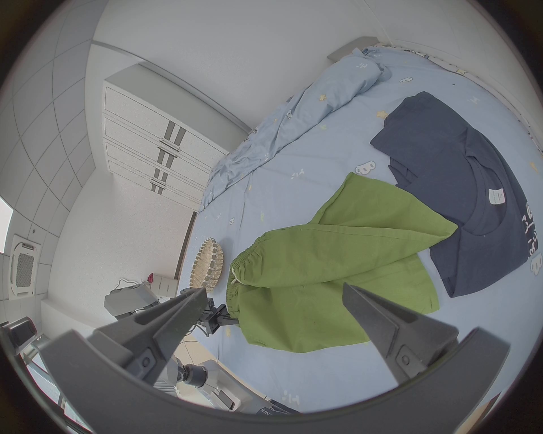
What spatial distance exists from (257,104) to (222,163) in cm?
79.6

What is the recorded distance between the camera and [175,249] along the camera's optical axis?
2.750 m

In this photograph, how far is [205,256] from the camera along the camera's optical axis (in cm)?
73.6

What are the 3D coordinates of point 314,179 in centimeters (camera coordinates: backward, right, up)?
(-42.4, 13.1, 11.5)

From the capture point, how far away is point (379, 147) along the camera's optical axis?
29.0 centimetres

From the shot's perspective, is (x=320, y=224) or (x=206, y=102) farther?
(x=206, y=102)

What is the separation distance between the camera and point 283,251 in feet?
1.141

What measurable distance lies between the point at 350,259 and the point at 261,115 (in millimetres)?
1736

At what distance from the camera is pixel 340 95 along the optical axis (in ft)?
1.406

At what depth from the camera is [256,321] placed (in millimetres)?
296

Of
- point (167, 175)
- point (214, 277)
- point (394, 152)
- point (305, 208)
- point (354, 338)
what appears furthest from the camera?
point (167, 175)

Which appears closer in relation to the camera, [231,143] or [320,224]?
[320,224]

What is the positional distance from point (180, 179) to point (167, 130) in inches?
28.63

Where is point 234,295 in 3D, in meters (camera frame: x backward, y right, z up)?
(-0.388, -0.105, -0.226)

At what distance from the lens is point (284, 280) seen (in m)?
0.302

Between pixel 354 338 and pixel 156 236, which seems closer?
pixel 354 338

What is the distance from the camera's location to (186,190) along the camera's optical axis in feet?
6.282

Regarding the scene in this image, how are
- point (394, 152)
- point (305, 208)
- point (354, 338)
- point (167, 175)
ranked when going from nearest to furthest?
point (354, 338), point (394, 152), point (305, 208), point (167, 175)

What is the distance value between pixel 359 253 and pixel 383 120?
1.249ft

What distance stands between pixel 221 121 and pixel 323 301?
5.897 ft

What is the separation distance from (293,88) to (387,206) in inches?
60.78

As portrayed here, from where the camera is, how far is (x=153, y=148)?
125.5cm

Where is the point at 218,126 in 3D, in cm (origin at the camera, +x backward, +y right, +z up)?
(-133.7, -54.4, 95.0)
